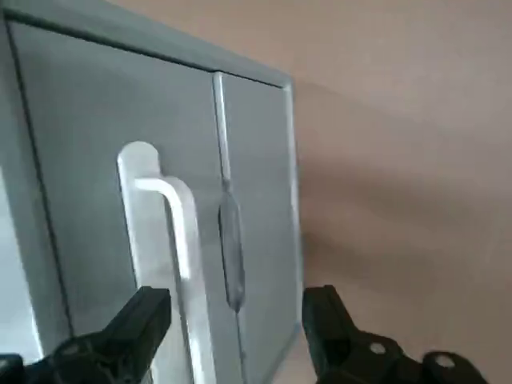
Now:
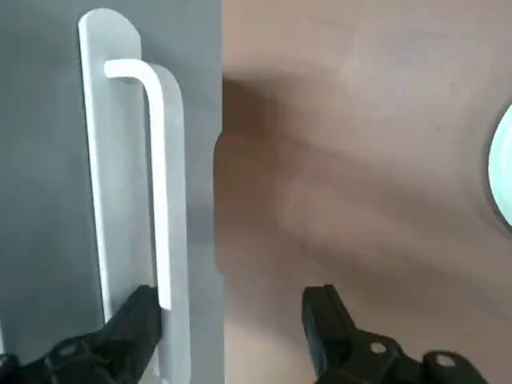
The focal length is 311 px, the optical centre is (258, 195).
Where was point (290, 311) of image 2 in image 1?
[483, 370]
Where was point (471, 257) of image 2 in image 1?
out of view
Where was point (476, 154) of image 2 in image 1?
out of view
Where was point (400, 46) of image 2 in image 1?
out of view
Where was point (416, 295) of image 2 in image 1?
out of view
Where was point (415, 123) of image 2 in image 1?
out of view
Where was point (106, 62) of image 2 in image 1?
moved
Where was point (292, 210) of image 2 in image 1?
[489, 257]
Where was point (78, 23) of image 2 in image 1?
moved
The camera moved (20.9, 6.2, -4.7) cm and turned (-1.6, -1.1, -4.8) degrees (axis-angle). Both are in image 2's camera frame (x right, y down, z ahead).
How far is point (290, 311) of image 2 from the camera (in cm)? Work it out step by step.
Match in image 1: (483, 370)
Lens distortion: small
Without the rotation = (483, 370) rotated by (1.6, 1.1, 4.8) degrees = (473, 379)
Disparity in x = 473 - 290 = 183 px
Pixels from centre = 473 - 258 = 215 px
Depth = (focal length * move right - pixels from centre * move ahead) / disparity = (311 * 20.9 - 215 * (-4.7)) / 183 = (6499.9 - (-1010.5)) / 183 = 7510.4 / 183 = 41.0 cm
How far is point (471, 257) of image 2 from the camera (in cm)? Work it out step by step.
Match in image 1: out of view, so can't triangulate
Estimated depth ~ 29.8 cm
